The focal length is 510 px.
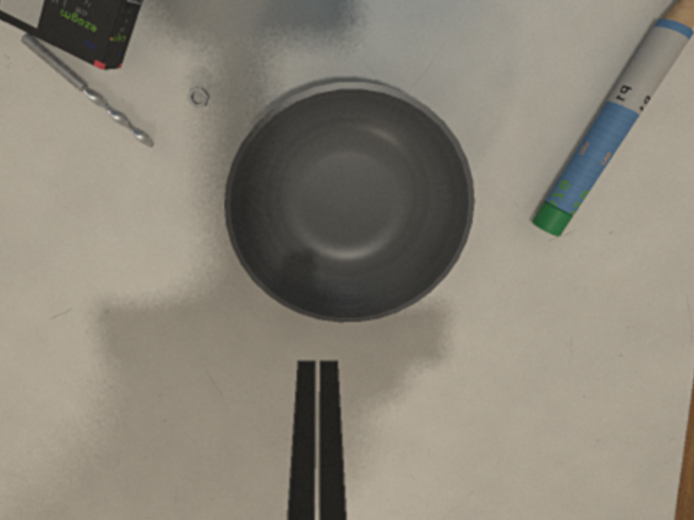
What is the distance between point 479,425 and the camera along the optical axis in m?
0.355

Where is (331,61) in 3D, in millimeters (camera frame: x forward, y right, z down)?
(259, -8, -102)

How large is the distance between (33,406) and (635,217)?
39.9 centimetres

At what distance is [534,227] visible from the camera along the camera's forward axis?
30.0 centimetres

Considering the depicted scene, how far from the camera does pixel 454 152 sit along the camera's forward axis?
0.819 feet

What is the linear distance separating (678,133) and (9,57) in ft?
1.164

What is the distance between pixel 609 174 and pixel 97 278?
0.303 m

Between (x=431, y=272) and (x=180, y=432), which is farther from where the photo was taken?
(x=180, y=432)

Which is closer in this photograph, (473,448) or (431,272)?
(431,272)

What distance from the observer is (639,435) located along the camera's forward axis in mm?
365

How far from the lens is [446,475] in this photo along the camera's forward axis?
0.372 m

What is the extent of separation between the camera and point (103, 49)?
23.0cm

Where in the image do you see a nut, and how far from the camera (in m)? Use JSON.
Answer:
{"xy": [191, 97], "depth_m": 0.258}

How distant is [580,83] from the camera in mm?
270

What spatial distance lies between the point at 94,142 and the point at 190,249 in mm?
77

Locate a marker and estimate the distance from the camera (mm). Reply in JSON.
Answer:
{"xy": [618, 116], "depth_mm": 261}

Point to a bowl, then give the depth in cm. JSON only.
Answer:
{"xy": [349, 202], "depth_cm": 28.4}

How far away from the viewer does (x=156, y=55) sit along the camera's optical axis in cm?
25.4

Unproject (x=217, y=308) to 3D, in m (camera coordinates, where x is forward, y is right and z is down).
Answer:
(0.311, -0.080, 0.030)

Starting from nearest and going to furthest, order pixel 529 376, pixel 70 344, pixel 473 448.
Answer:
pixel 70 344 < pixel 529 376 < pixel 473 448
